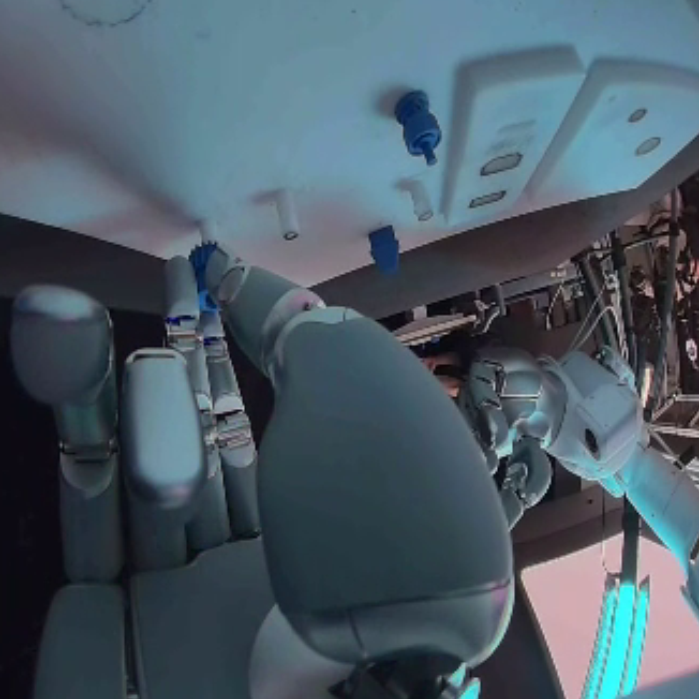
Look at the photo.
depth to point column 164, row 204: 10 cm
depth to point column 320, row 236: 19 cm
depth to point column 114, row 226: 10 cm
